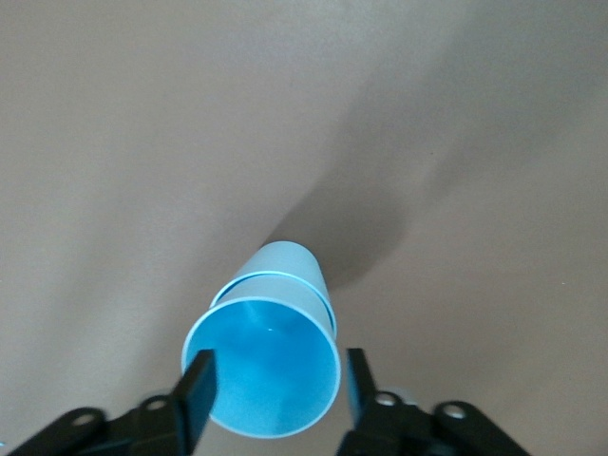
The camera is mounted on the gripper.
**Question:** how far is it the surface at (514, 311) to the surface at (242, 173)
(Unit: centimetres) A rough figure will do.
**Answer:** 23 cm

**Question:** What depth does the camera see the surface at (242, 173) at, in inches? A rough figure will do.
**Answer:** 10 in

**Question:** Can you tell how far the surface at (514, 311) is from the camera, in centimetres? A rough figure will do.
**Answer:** 29 cm

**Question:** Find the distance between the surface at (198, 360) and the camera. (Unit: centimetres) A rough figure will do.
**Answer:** 14 cm

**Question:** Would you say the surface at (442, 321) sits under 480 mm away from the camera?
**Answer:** yes

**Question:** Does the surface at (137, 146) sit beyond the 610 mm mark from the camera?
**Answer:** no

